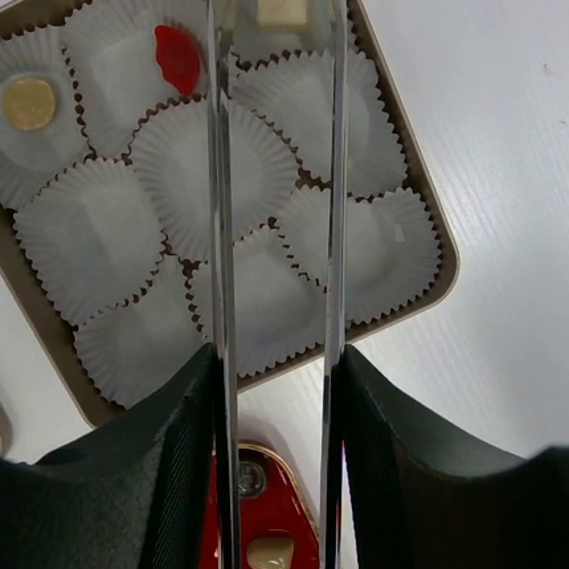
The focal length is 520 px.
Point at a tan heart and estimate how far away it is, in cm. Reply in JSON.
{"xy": [269, 556], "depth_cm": 29.5}
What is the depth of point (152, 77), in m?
0.237
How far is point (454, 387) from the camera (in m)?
0.290
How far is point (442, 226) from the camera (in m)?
0.228
